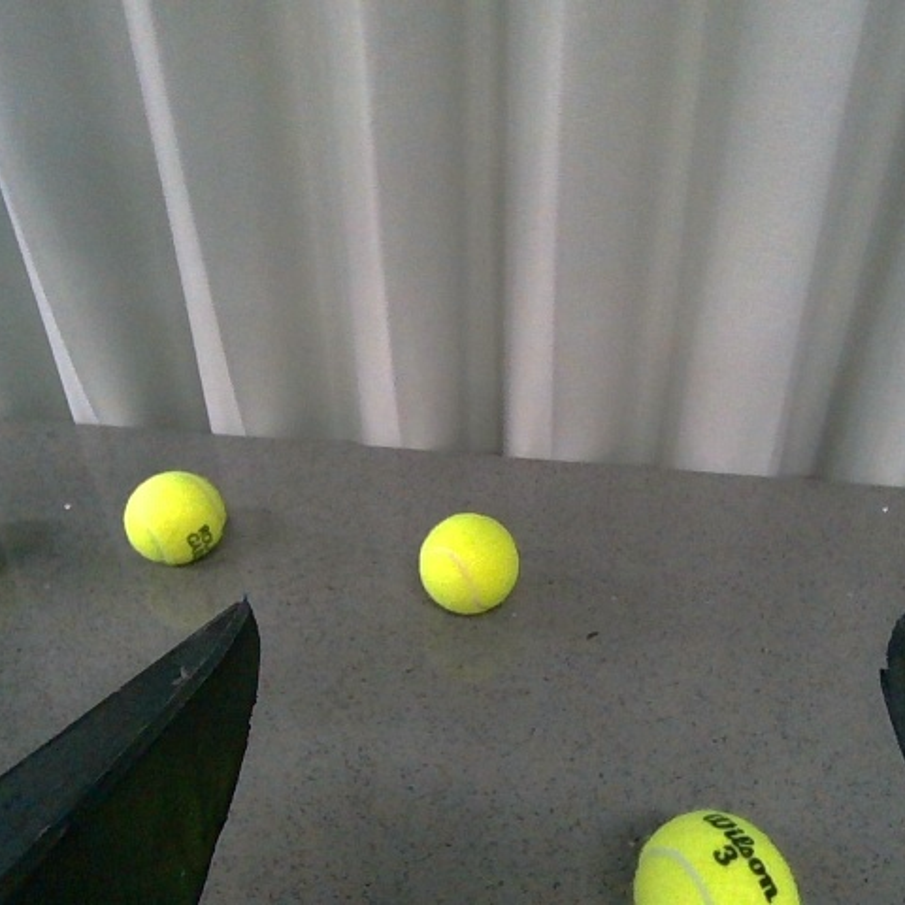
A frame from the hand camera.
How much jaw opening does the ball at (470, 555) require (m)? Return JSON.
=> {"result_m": 0.068}
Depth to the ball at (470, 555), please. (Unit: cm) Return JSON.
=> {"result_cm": 50.0}
